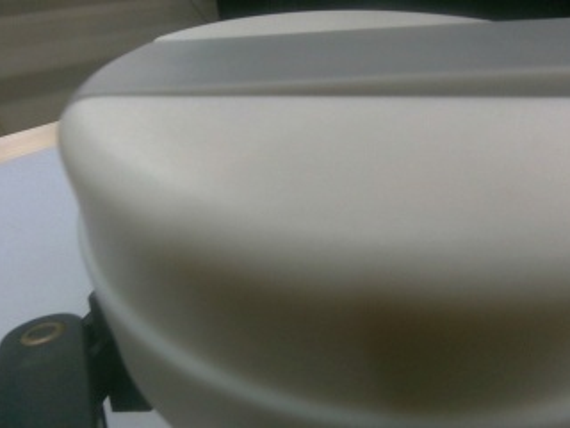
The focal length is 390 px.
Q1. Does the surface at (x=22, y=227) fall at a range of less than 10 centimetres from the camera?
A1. no

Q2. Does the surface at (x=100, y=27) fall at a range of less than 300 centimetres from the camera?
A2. yes

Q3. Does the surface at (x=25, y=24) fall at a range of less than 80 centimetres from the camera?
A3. no

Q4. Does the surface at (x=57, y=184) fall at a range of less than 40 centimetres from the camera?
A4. yes

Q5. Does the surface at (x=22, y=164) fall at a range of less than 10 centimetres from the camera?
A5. no

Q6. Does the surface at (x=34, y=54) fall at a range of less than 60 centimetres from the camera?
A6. no

